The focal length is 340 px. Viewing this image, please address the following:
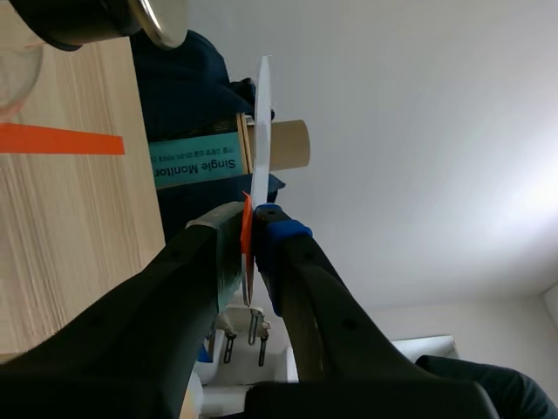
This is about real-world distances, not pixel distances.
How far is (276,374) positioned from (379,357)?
2.466 m

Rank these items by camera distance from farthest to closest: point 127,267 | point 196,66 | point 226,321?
point 226,321 > point 196,66 > point 127,267

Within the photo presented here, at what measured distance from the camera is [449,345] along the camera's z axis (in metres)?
2.324

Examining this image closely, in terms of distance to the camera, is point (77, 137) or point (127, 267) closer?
point (77, 137)

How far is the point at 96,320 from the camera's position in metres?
0.062

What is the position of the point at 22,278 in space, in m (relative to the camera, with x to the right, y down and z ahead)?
(-0.172, 0.047, 0.221)

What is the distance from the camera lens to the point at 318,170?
4.059 feet

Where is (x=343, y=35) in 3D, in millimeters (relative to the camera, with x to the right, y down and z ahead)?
(148, -434, 854)

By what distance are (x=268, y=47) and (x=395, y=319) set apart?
7.024 ft

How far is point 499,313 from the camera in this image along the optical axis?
232.7 cm

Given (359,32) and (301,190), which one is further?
(301,190)

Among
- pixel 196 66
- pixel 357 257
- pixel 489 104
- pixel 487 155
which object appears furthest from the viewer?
pixel 357 257

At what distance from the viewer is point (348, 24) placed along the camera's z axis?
0.836 meters

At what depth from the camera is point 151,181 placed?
1.388 ft

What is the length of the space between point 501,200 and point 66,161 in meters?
1.574

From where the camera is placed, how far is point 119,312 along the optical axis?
2.55 inches

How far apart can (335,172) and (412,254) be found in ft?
2.675

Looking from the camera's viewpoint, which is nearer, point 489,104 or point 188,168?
point 188,168

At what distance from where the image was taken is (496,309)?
2.342 meters

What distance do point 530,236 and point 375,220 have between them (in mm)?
834

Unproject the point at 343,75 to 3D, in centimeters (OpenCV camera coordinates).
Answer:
(16.2, -36.5, 94.0)

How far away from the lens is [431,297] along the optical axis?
226.9cm

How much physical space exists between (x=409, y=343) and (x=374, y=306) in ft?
1.195
